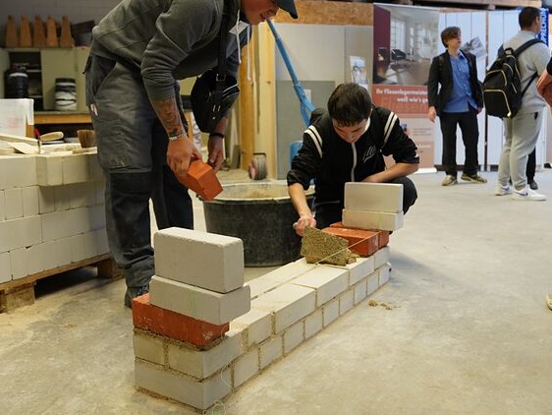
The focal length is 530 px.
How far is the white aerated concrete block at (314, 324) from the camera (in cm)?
178.8
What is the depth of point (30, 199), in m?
2.088
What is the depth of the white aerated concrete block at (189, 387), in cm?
136.5
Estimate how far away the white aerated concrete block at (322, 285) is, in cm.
189.1
